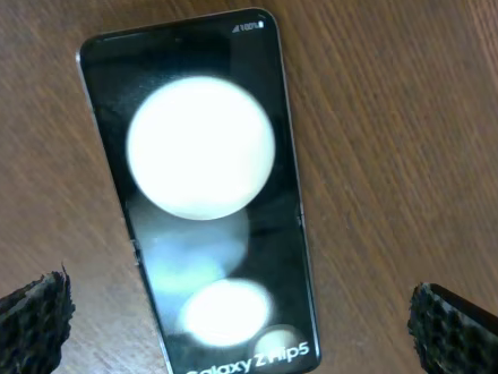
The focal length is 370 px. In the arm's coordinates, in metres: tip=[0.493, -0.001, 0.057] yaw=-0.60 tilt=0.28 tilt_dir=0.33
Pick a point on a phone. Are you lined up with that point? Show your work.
Phone: at (183, 79)
Where the gripper would land: (219, 214)
Offset right in the picture ≈ -0.015 m
Offset up in the picture ≈ 0.057 m
Picture right, in the arm's axes = (cos(yaw), sin(yaw)) = (cos(-0.60), sin(-0.60)) = (0.825, -0.565)
Picture up, in the arm's axes = (-sin(yaw), cos(yaw)) = (0.565, 0.825)
Move = offset right × picture right + offset up × picture up = -0.015 × (0.825, -0.565) + 0.057 × (0.565, 0.825) = (0.020, 0.055) m
Goal = tip + move = (0.493, -0.001) + (0.020, 0.055) = (0.513, 0.054) m
Distance to move = √(0.020² + 0.055²) = 0.059 m
Lined up (within 0.02 m)? 0.059 ≥ 0.02, so no
